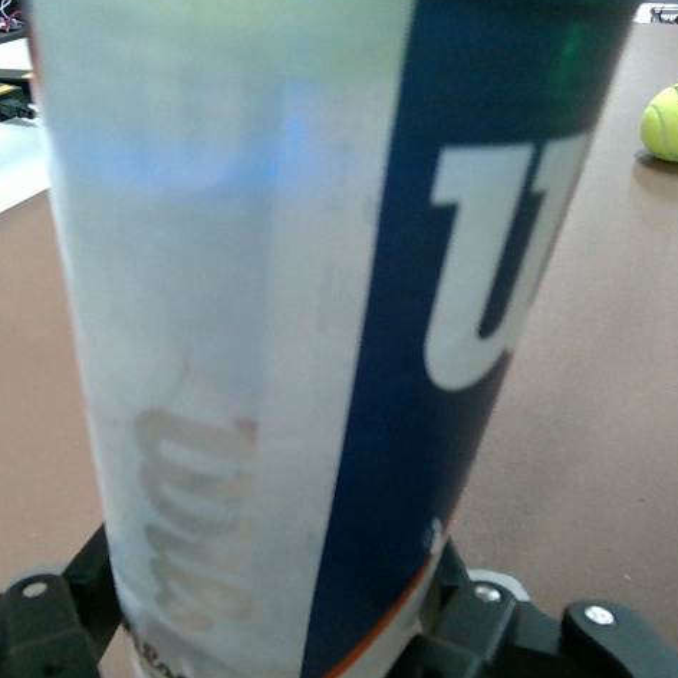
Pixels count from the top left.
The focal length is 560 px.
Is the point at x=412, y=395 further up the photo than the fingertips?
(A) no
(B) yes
(B)
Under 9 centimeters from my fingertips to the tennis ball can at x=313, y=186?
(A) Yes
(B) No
(B)
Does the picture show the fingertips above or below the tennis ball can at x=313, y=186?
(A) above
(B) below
(B)
